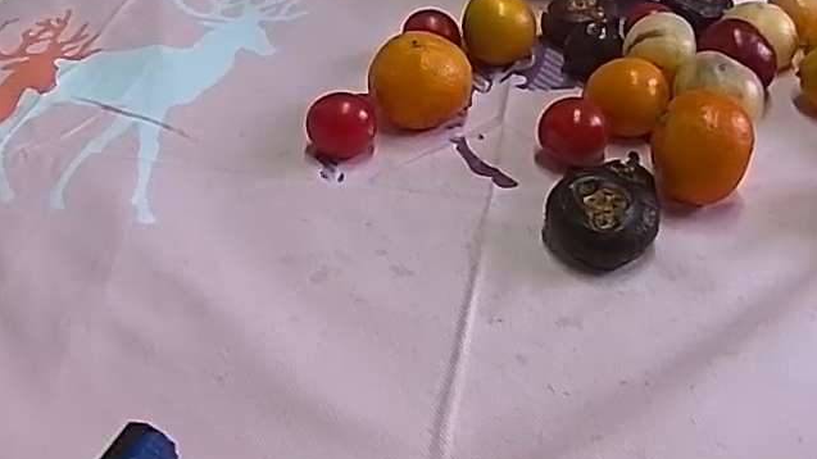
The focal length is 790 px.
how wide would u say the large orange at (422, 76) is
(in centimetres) 4.7 cm.
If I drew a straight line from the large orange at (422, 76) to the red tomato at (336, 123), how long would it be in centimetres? 4.3 cm.
